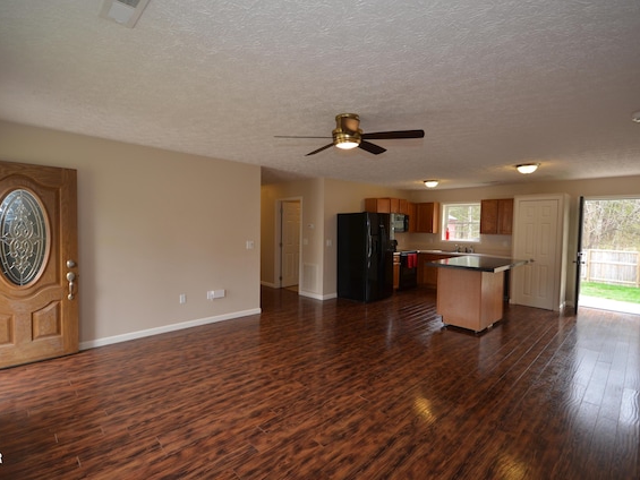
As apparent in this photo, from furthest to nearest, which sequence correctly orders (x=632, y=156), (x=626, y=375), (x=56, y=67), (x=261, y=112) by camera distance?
(x=632, y=156), (x=626, y=375), (x=261, y=112), (x=56, y=67)

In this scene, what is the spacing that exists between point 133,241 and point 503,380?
435 centimetres

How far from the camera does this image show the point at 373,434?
228cm

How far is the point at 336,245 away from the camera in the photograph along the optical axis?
6.73m

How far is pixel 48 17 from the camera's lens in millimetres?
1538

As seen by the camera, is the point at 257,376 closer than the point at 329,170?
Yes

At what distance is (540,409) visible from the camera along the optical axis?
2.65 metres

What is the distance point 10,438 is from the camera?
2.15 metres

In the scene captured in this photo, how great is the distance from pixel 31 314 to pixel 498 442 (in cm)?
433

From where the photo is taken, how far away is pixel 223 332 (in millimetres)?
4335

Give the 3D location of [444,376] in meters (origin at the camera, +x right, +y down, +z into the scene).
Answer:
(1.23, 1.34, 3.20)

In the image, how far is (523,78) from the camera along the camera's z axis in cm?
211

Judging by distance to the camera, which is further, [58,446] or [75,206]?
[75,206]

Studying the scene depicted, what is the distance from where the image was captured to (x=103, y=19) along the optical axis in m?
1.55

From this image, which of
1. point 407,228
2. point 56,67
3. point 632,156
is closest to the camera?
point 56,67

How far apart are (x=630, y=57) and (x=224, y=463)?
3.32m

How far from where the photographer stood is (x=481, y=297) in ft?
14.7

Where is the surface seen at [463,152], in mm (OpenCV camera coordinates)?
(1816, -1110, 4109)

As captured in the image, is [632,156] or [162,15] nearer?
[162,15]

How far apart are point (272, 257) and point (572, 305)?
6.18 m

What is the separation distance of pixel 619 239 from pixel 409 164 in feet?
20.1

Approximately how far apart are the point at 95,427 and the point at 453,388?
290 centimetres

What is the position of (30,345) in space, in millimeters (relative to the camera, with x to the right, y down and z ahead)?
(-2954, 1078, 3235)
